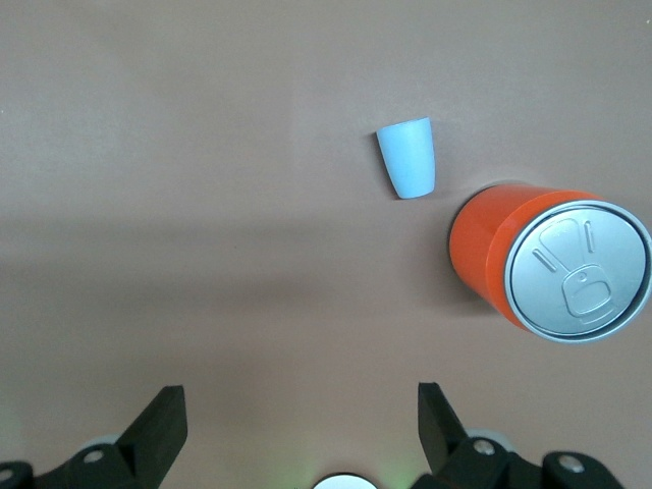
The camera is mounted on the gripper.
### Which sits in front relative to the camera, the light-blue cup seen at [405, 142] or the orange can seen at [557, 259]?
The orange can sits closer.

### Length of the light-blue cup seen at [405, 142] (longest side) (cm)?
Roughly 10.9 cm.

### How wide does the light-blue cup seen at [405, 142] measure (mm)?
Somewhere near 69 mm.

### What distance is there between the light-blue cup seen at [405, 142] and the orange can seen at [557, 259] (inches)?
Somewhere around 9.6 in.

